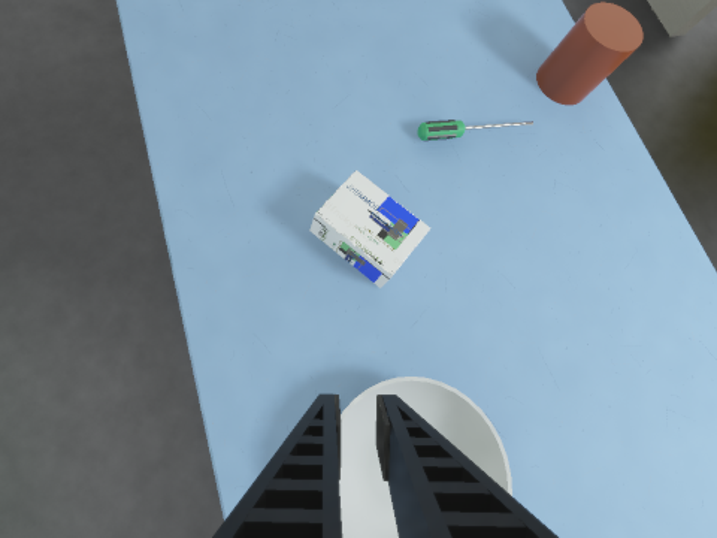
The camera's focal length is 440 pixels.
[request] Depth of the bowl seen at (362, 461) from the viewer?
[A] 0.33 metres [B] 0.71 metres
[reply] A
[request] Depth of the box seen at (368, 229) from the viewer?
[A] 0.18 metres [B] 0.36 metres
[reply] B
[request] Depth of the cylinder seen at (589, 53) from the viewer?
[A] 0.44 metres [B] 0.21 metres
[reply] A
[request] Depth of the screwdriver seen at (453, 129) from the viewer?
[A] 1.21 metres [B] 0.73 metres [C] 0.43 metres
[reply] C
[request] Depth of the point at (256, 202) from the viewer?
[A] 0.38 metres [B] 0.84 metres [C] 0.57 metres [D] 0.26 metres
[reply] A
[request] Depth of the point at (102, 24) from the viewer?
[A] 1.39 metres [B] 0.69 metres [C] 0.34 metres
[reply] A
